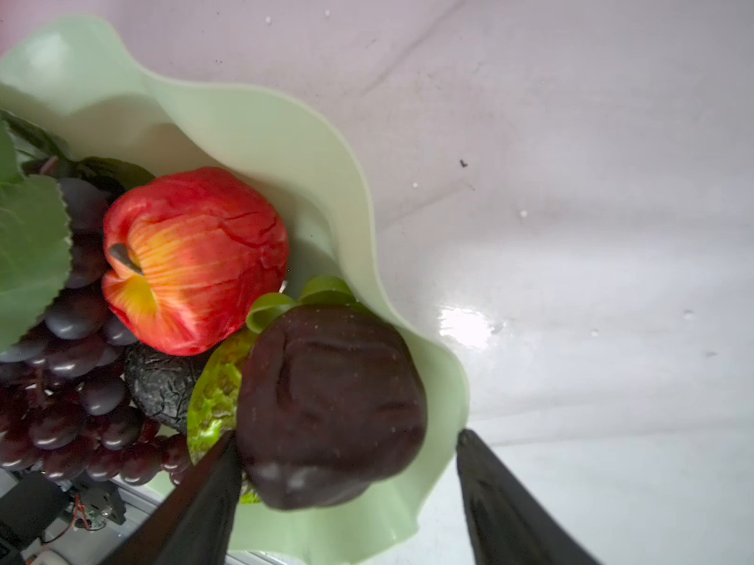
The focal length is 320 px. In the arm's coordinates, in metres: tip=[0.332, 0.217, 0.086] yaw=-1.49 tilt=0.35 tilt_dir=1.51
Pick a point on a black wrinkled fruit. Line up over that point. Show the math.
Black wrinkled fruit: at (161, 382)
Spot straight below the gripper: (343, 448)
Error right in the picture ≈ -0.098 m
Error up in the picture ≈ -0.022 m (measured parallel to the ground, though from here the point appears above the landing spot)
Picture right, in the arm's axes = (cos(yaw), sin(yaw)) = (cos(-1.49), sin(-1.49)) = (0.081, -0.997)
Picture up, in the arm's axes = (-sin(yaw), cos(yaw)) = (0.997, 0.081)
Move = error right × picture right + error up × picture up = -0.098 × (0.081, -0.997) + (-0.022) × (0.997, 0.081) = (-0.030, 0.096) m
Goal = tip + move = (0.332, 0.217) + (-0.030, 0.096) = (0.302, 0.313) m
Length of the move = √((-0.030)² + 0.096²) = 0.101 m
Lined up already (within 0.02 m)? 0.101 ≥ 0.02, so no
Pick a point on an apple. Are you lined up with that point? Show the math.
Apple: at (195, 254)
Spot straight below the gripper: (343, 448)
Error right in the picture ≈ -0.053 m
Error up in the picture ≈ 0.047 m
Picture right, in the arm's axes = (cos(yaw), sin(yaw)) = (cos(-1.49), sin(-1.49)) = (0.081, -0.997)
Picture up, in the arm's axes = (-sin(yaw), cos(yaw)) = (0.997, 0.081)
Move = error right × picture right + error up × picture up = -0.053 × (0.081, -0.997) + 0.047 × (0.997, 0.081) = (0.043, 0.057) m
Goal = tip + move = (0.332, 0.217) + (0.043, 0.057) = (0.375, 0.274) m
Length of the move = √(0.043² + 0.057²) = 0.071 m
Lined up (within 0.02 m)? 0.071 ≥ 0.02, so no
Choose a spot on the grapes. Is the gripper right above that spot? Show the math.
Grapes: at (68, 406)
Spot straight below the gripper: (343, 448)
Error right in the picture ≈ -0.131 m
Error up in the picture ≈ -0.027 m (measured parallel to the ground, though from here the point appears above the landing spot)
Picture right, in the arm's axes = (cos(yaw), sin(yaw)) = (cos(-1.49), sin(-1.49)) = (0.081, -0.997)
Picture up, in the arm's axes = (-sin(yaw), cos(yaw)) = (0.997, 0.081)
Move = error right × picture right + error up × picture up = -0.131 × (0.081, -0.997) + (-0.027) × (0.997, 0.081) = (-0.038, 0.128) m
Goal = tip + move = (0.332, 0.217) + (-0.038, 0.128) = (0.294, 0.345) m
Length of the move = √((-0.038)² + 0.128²) = 0.134 m
Lined up (within 0.02 m)? 0.134 ≥ 0.02, so no
